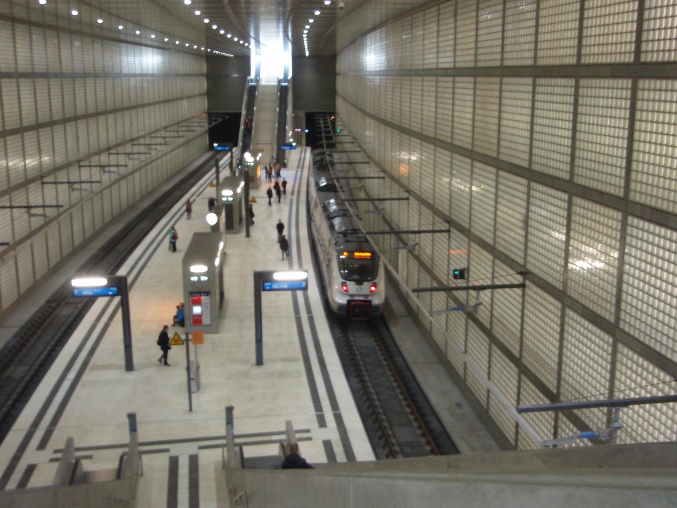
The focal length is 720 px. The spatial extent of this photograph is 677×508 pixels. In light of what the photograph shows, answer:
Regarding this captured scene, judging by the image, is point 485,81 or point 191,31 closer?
point 485,81

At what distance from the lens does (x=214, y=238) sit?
17.7 meters

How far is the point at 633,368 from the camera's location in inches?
303

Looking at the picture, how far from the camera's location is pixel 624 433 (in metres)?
7.86

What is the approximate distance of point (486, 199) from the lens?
1286 centimetres

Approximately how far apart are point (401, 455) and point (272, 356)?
175 inches

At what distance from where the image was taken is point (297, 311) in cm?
1913

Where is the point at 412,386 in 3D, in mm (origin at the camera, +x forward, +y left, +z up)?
(15515, -1594, -2865)

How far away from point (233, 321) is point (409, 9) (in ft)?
31.8

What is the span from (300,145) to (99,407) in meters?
49.0

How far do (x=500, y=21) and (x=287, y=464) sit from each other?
795 centimetres

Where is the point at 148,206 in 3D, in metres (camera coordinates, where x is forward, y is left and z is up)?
(33.73, 8.93, 2.24)

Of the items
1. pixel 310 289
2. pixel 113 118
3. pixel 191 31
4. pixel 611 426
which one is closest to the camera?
pixel 611 426

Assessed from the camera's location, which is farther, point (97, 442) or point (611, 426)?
point (97, 442)

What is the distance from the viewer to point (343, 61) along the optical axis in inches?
1700

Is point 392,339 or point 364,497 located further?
point 392,339

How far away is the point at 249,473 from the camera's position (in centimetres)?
810

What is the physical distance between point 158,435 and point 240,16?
18817 mm

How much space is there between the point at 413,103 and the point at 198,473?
11747mm

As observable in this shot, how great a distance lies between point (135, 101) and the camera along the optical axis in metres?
33.4

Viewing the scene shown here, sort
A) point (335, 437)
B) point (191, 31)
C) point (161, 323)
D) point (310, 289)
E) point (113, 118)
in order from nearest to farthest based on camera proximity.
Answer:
point (335, 437) < point (161, 323) < point (310, 289) < point (113, 118) < point (191, 31)

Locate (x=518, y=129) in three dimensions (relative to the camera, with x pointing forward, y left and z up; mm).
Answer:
(11175, -2800, 1932)

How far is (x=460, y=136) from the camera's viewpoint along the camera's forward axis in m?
14.6
